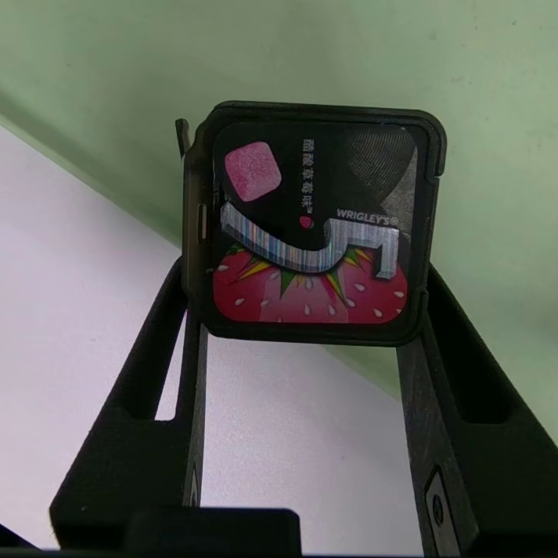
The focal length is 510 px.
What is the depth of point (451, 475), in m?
0.080
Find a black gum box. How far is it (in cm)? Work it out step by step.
Location: (312, 177)
Endpoints: (184, 217), (431, 230)
Size in the image = sqrt((431 - 184)^2 + (230 - 217)^2) = 247 px
Physical size ≈ 4.5 cm
Depth = focal length * physical size / size in the image = 510 * 4.5 / 247 = 9.3 cm
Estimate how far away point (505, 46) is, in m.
0.152
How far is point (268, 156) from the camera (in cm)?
9.0
